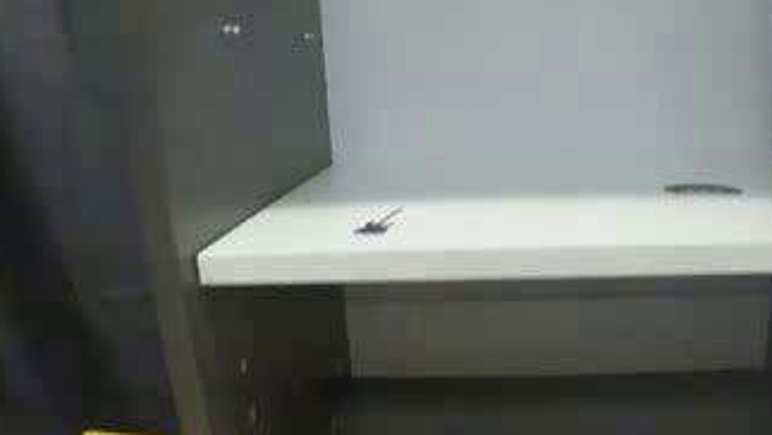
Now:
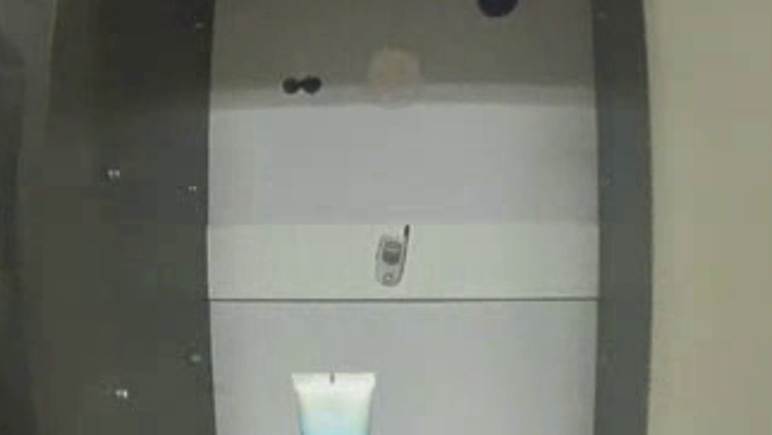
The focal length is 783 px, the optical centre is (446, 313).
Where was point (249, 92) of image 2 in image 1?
out of view
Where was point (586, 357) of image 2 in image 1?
[767, 45]
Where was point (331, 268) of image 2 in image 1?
out of view
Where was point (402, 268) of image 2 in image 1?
out of view
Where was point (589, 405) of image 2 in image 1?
out of view
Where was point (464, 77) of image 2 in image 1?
out of view
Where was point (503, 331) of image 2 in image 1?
[672, 11]
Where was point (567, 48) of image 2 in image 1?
out of view
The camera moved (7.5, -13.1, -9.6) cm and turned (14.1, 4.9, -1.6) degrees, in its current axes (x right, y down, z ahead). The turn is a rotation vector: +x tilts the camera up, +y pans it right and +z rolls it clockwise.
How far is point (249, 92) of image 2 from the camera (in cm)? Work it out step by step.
Same point in image 1: out of view, so can't triangulate
Estimated depth ~ 66.5 cm
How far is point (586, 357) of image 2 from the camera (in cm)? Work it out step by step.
Same point in image 1: (767, 45)
Lens distortion: too large to triangulate
Estimated depth ~ 66.8 cm
